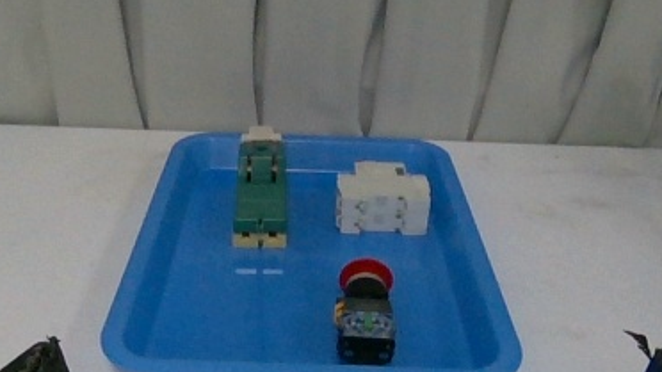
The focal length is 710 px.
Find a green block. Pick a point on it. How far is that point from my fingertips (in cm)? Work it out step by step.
Where the fingertips would meet: at (341, 348), depth ~ 10.2 cm
Green block: at (264, 198), depth ~ 58.7 cm
Forward = object depth - fingertip depth = 58.7 - 10.2 = 48.5 cm
Right of the fingertips ~ -2.1 cm
Down from the fingertips ~ -2.2 cm
Straight-line distance = sqrt(forward**2 + right**2 + down**2) = sqrt(48.5**2 + (-2.1)**2 + (-2.2)**2) = 48.6 cm
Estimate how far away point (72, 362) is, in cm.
46.3
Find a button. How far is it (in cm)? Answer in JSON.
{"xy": [367, 315], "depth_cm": 46.1}
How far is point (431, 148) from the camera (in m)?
0.673
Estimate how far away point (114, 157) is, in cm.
71.0
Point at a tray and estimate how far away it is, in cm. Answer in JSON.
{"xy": [157, 331], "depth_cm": 48.9}
